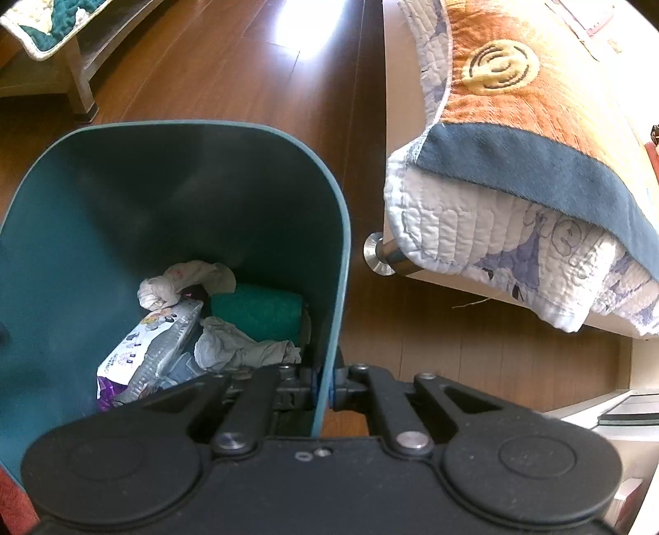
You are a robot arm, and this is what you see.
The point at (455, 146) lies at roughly 17.4 centimetres from the camera.
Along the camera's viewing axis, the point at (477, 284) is 31.5 centimetres out.
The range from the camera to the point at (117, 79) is 39.8 centimetres.
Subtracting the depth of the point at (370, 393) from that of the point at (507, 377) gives 46.4 centimetres.
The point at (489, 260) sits 21.5 centimetres from the camera.
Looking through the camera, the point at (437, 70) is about 23.2 centimetres away.
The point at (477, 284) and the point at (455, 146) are 18.9 centimetres apart.
